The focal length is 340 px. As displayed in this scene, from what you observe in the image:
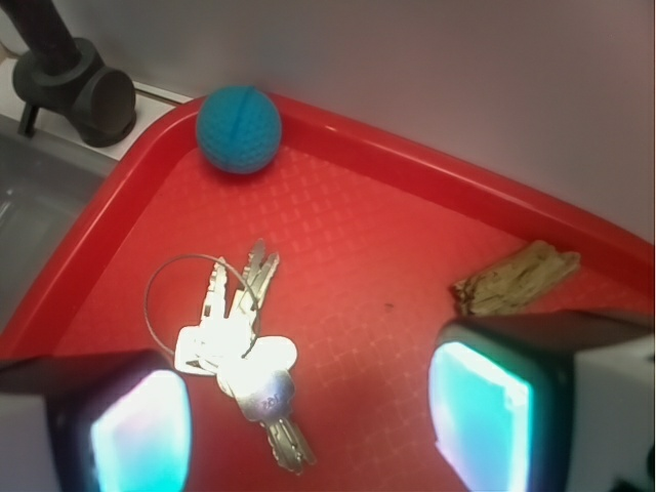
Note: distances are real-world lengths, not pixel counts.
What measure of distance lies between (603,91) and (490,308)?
89mm

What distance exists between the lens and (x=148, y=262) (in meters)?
0.16

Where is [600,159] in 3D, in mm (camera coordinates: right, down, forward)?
(118, -38, 128)

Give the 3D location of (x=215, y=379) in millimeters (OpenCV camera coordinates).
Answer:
(-39, 53, 137)

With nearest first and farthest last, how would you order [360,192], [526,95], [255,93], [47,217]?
[526,95], [255,93], [360,192], [47,217]

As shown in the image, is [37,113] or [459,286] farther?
[37,113]

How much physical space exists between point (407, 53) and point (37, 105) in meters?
0.19

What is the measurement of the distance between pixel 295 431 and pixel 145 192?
0.423ft

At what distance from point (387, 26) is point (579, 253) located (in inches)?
5.10

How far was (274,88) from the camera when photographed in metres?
0.17

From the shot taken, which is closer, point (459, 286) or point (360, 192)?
point (459, 286)

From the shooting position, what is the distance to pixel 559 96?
117 millimetres

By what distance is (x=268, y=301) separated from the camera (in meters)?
0.15

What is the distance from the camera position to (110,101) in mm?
167

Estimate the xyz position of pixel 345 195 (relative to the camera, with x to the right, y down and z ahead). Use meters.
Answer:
(0.017, -0.027, 0.167)

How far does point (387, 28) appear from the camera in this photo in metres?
0.12

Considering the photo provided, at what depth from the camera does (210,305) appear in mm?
144

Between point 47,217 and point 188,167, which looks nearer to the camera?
point 188,167

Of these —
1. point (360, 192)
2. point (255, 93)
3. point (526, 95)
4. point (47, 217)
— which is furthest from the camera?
point (47, 217)

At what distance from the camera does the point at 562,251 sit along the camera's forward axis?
0.500 feet

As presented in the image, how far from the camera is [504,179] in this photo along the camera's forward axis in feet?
0.51

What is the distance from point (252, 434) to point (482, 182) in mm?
146

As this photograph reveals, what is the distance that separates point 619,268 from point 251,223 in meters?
0.17
